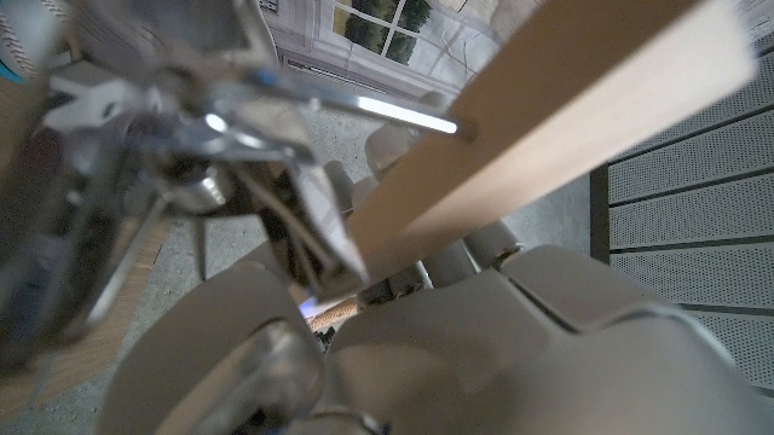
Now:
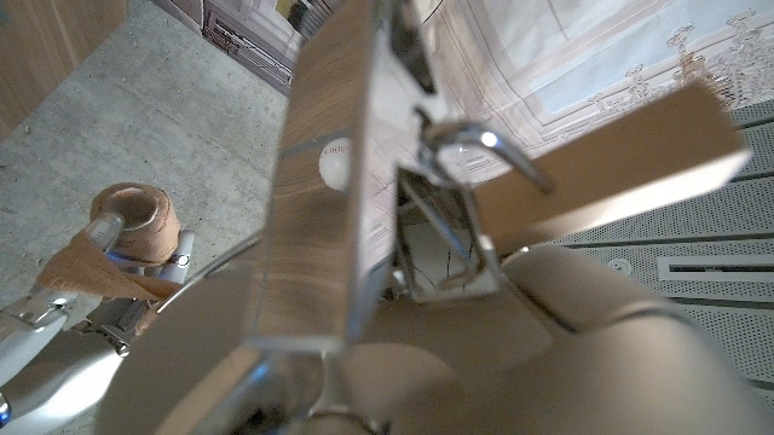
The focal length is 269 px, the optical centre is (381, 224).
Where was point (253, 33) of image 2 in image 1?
[318, 60]
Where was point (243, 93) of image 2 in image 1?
[319, 116]
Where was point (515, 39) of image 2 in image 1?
out of view
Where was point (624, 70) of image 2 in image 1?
out of view
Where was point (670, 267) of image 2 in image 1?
out of view
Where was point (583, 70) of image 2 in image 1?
out of view
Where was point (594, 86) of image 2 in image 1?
out of view
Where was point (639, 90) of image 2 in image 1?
out of view
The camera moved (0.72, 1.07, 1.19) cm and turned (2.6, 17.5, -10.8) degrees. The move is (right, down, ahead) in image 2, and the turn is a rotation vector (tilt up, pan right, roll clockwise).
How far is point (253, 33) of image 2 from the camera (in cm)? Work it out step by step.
In image 1: (318, 60)
Lens distortion: small, but non-square pixels can throw off triangulation
Depth ≈ 62.6 cm
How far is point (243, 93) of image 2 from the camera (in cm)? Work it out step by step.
In image 1: (319, 116)
Lens distortion: small, but non-square pixels can throw off triangulation
Depth ≈ 80.0 cm
